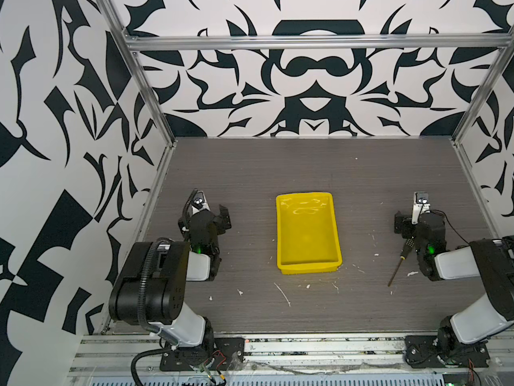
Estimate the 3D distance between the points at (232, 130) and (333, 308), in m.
0.78
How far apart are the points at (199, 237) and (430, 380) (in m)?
0.65
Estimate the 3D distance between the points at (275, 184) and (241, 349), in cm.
53.1
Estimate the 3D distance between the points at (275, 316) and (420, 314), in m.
0.39
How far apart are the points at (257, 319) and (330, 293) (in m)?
0.21
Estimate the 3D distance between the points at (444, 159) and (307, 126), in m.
0.56
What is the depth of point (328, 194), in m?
0.98
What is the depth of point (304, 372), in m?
0.73
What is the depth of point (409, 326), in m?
0.80
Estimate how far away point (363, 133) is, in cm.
127.7
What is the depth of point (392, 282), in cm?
86.7
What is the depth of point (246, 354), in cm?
76.4
